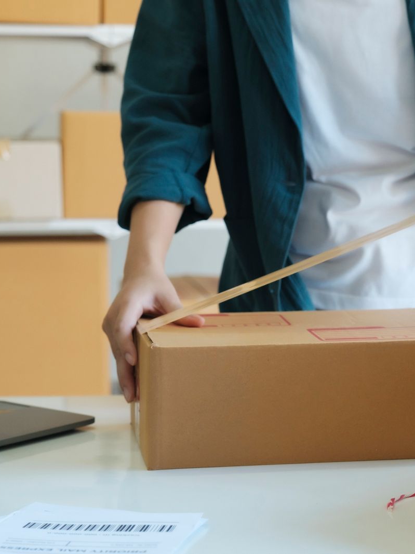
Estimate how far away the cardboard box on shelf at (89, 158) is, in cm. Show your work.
Edges: (90, 111), (95, 218)
True size ≈ 21.2 cm
Size in pixels = √((95 − 90)² + (218 − 111)²) = 107 px
Focal length ≈ 1820 px
Depth = focal length × true size / size in pixels = 1820 × 21.2 / 107 = 360.6 cm
